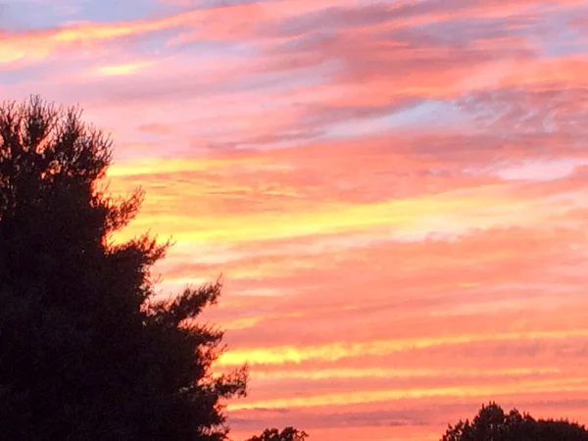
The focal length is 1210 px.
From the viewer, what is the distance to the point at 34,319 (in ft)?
97.5

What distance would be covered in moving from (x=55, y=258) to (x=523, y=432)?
42151 millimetres

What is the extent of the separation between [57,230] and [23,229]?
1.10 metres

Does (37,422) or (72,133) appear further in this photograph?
(72,133)

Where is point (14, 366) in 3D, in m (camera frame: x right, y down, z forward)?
(-6.90, 3.59, 29.91)

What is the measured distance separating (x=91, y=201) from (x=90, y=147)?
5.59 feet

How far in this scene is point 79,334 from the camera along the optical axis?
29.8 metres

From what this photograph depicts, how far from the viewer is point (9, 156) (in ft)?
116

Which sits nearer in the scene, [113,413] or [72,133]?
[113,413]

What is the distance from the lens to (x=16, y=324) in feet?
96.4

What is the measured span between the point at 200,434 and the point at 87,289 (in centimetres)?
571

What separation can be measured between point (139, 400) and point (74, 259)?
4.21 metres

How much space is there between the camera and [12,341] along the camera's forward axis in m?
29.5

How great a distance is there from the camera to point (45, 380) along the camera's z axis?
3014cm

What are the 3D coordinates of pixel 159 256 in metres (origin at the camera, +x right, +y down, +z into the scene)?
(-4.19, 1.11, 37.72)

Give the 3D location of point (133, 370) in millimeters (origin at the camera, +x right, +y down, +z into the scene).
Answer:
(-4246, 3986, 32125)

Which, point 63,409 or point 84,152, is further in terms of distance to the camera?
point 84,152

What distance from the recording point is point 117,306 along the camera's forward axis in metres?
32.4

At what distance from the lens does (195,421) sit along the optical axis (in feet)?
110

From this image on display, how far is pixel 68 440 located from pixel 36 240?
564 centimetres

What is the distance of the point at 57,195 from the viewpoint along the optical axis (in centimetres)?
3297
